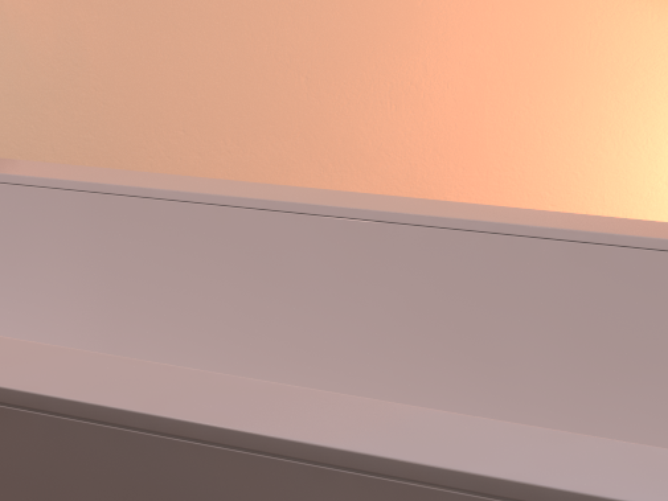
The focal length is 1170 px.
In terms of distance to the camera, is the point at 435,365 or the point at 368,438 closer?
the point at 368,438

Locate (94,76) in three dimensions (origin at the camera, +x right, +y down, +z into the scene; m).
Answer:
(-0.71, -0.52, 3.52)

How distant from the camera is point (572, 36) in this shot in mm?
2898

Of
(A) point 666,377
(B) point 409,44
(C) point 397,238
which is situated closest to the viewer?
(A) point 666,377

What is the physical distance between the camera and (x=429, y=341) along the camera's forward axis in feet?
5.11

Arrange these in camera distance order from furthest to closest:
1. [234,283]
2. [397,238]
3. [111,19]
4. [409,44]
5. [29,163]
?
[111,19], [409,44], [29,163], [234,283], [397,238]

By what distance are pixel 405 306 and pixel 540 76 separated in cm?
155

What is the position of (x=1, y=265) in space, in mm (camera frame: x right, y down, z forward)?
(-508, 22, 1821)

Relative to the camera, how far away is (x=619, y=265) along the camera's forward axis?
1424 mm

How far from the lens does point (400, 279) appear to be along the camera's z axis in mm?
1552

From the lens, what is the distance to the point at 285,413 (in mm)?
887

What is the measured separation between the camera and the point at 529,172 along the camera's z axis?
3035 millimetres

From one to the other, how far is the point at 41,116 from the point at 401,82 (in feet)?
3.92

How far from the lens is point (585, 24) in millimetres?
2877

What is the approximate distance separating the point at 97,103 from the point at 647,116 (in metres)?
1.63

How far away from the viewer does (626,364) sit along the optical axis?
145 cm

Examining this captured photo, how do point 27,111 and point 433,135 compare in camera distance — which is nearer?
point 433,135

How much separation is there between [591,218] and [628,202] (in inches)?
59.6

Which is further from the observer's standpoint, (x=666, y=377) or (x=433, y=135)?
(x=433, y=135)

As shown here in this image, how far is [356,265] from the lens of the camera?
1573mm

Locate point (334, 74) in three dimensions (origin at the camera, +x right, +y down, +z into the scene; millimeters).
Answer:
(1, -479, 3194)

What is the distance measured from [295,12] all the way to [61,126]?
88 centimetres

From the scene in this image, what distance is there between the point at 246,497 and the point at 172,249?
0.85 m
